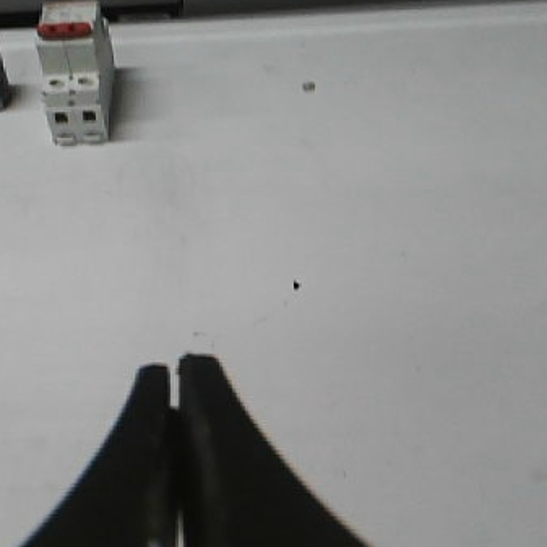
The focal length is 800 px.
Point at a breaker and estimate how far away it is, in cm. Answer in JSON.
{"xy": [75, 54], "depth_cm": 47.3}
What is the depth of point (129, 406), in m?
0.10
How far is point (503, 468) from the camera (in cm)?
33.5
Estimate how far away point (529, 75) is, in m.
0.52
